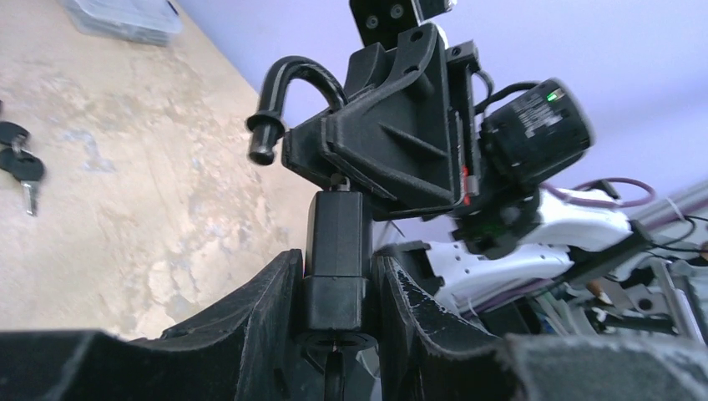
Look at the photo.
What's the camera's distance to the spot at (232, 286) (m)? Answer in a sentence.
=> It's 0.402 meters away.
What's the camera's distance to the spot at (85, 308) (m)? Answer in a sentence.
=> It's 0.290 meters away.
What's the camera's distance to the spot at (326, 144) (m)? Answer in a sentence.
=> It's 0.120 meters away.
